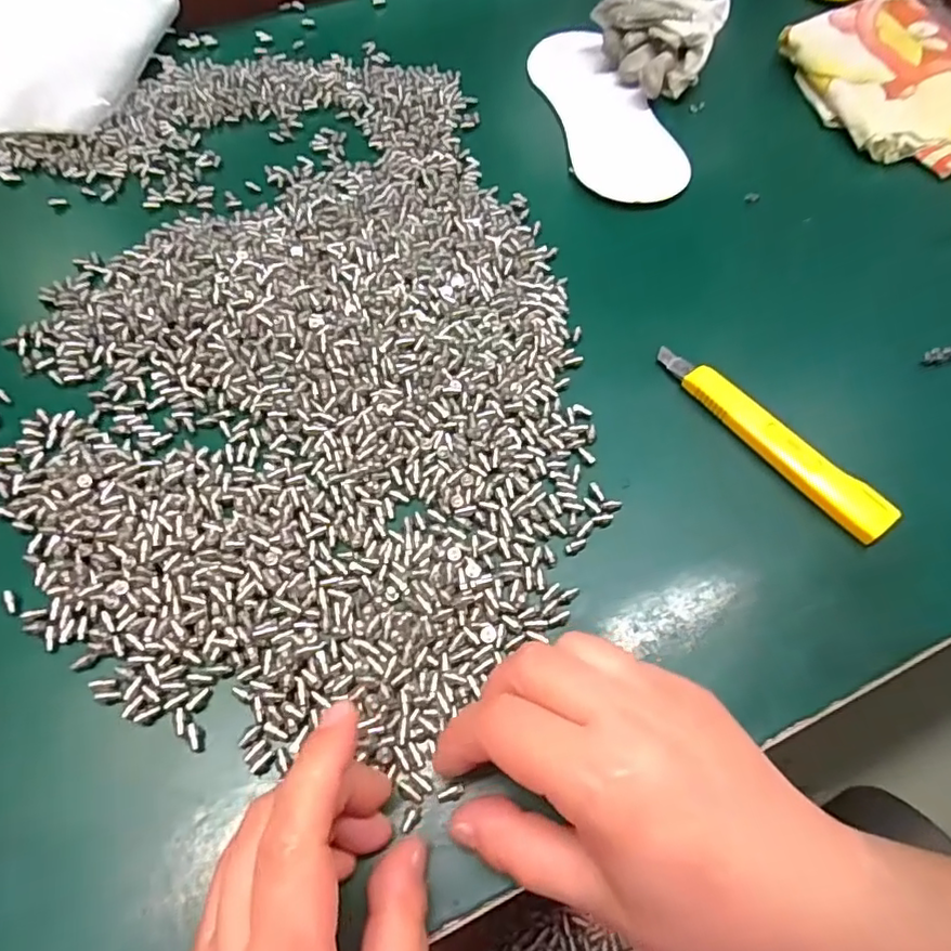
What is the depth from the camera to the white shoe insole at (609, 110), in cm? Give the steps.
Edge pixels: (544, 38), (661, 202)
True span across the view ≈ 14.2 cm
Span in the image = √((661 - 544)² + (202 - 38)²) = 201 px
Focal length ≈ 630 px
Distance from the camera = focal length × true span / span in the image = 630 × 14.2 / 201 = 44.5 cm
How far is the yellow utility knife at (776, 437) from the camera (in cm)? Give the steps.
Edge pixels: (658, 352), (888, 532)
True span across the view ≈ 14.2 cm
Span in the image = √((888 - 658)² + (532 - 352)²) = 292 px
Distance from the camera = focal length × true span / span in the image = 630 × 14.2 / 292 = 30.6 cm
